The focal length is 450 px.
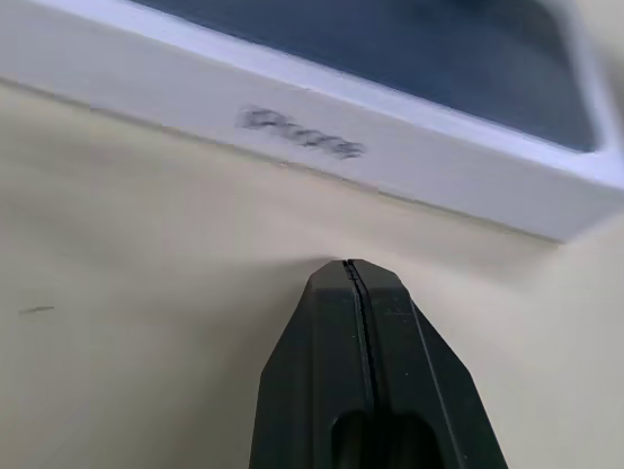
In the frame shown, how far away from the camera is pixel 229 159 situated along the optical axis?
0.341ft

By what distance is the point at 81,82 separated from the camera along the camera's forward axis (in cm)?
9.5

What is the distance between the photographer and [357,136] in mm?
98

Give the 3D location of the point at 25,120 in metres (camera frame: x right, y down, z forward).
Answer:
(-0.061, -0.024, 0.093)

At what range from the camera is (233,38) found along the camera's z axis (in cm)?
9.0

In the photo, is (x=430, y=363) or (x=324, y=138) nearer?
(x=430, y=363)

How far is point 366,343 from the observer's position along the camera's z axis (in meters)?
0.067

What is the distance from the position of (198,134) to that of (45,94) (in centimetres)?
3.5

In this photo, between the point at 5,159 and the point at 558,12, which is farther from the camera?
the point at 558,12

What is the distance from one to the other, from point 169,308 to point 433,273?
61mm

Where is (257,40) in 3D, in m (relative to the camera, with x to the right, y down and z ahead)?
(-0.011, -0.040, 0.093)

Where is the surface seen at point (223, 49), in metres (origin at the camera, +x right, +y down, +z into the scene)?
(-0.017, -0.036, 0.087)

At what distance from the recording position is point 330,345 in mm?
65

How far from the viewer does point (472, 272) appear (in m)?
0.112

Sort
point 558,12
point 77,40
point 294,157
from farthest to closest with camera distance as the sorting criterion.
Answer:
point 558,12, point 294,157, point 77,40

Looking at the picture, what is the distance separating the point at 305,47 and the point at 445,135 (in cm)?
3.6

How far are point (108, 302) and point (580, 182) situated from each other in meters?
0.108

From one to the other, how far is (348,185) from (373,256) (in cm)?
2.0

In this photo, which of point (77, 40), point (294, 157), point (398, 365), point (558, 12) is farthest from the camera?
point (558, 12)

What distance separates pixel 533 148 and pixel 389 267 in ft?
0.142

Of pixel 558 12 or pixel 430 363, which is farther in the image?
pixel 558 12

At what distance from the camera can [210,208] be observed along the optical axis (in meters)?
0.097

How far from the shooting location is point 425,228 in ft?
0.371
